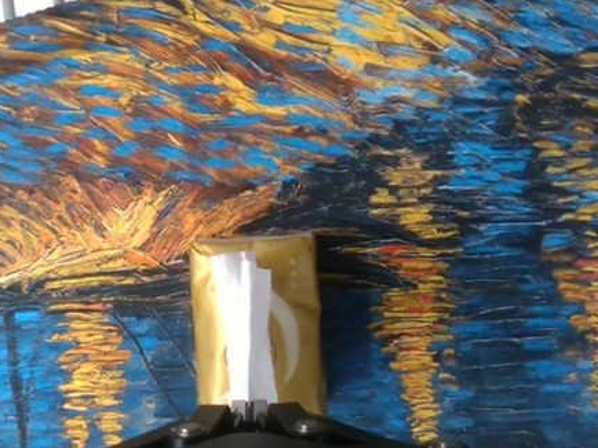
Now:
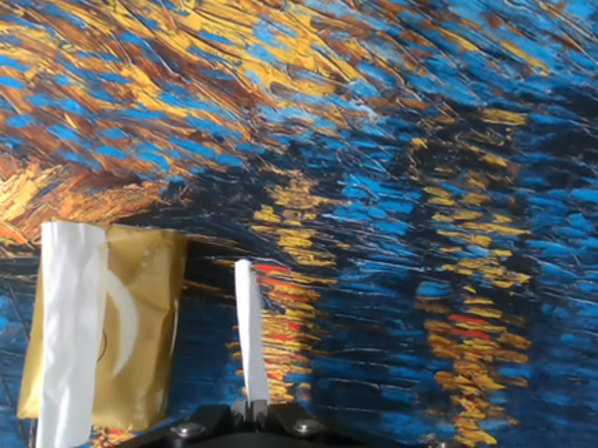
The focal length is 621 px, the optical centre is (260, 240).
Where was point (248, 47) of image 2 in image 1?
[335, 32]
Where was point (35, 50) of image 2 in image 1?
[123, 74]
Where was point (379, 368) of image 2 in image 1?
[517, 323]
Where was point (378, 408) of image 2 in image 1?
[521, 360]
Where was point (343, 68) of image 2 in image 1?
[435, 36]
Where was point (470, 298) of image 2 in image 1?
[592, 242]
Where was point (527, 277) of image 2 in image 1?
out of view
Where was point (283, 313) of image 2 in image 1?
[415, 288]
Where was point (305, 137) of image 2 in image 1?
[407, 113]
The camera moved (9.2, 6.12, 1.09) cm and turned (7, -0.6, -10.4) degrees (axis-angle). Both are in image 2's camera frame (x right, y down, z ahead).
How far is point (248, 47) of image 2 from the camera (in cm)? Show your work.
Match in image 1: (335, 32)
Lens distortion: small
Corrected for the turn = (335, 32) rotated by (-7, 0.6, 10.4) degrees = (368, 130)
Parallax in x = 368 - 248 = 120 px
Pixels from centre = 368 - 260 = 108 px
Depth = (focal length · move right - pixels from centre · move ahead) / parallax = (621 · 9.2 - 108 · 1.09) / 120 = (5713.2 - 117.72) / 120 = 5595.48 / 120 = 46.6 cm
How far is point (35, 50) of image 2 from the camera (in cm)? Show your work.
Match in image 1: (123, 74)
Lens distortion: small
Corrected for the turn = (123, 74) rotated by (-7, 0.6, 10.4) degrees = (158, 132)
Parallax in x = 158 - 35 = 123 px
Pixels from centre = 158 - 260 = -102 px
Depth = (focal length · move right - pixels from centre · move ahead) / parallax = (621 · 9.2 - (-102) · 1.09) / 123 = (5713.2 - (-111.18)) / 123 = 5824.38 / 123 = 47.4 cm
